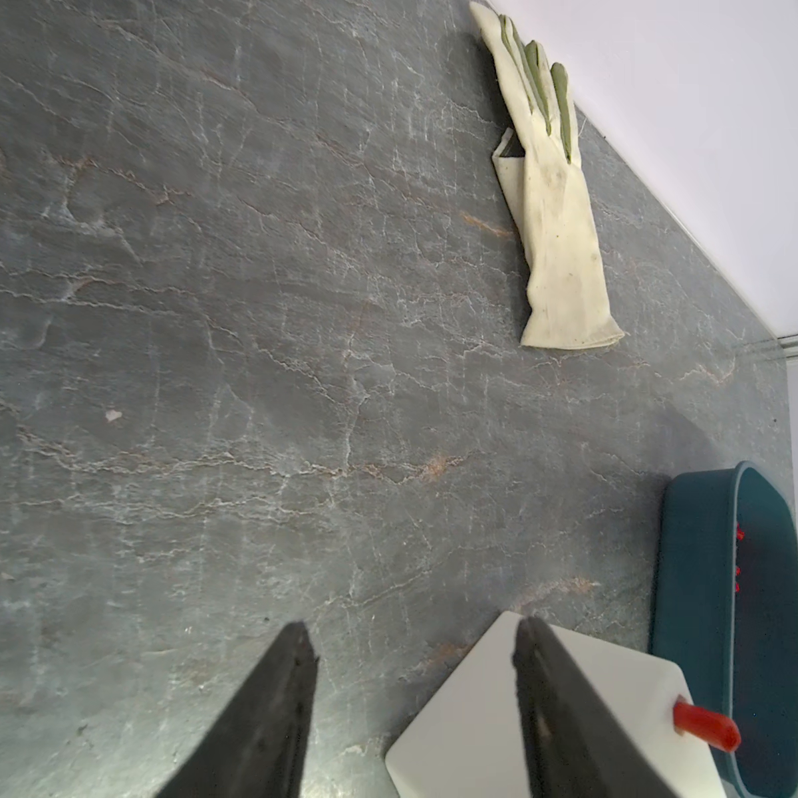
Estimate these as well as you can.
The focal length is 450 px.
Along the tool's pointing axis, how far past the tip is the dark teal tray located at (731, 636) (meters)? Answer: 0.16m
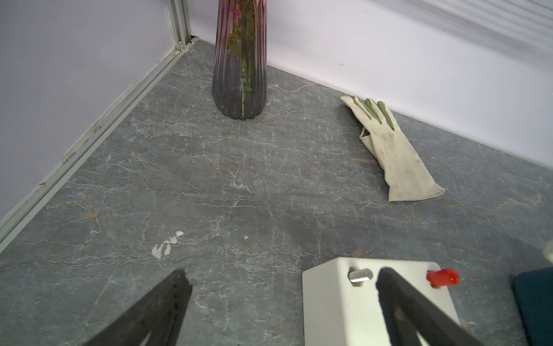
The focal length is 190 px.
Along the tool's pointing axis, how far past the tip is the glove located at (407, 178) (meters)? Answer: 0.27m
